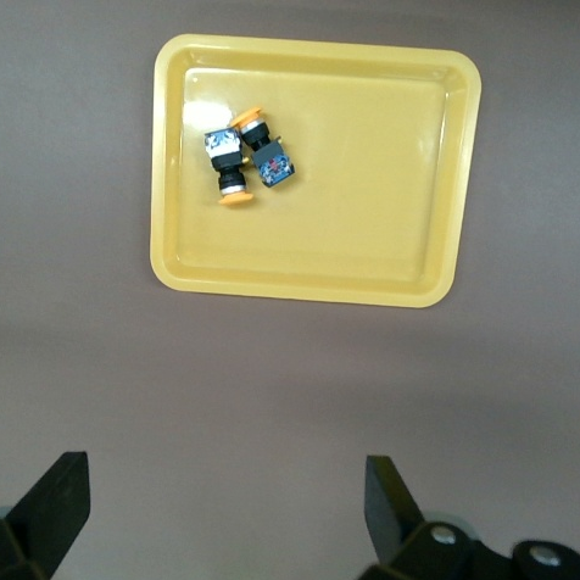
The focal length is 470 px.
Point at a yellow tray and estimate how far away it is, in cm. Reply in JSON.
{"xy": [374, 122], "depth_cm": 51.0}
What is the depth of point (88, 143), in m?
0.524
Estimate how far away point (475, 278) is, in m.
0.539
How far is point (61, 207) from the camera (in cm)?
53.9
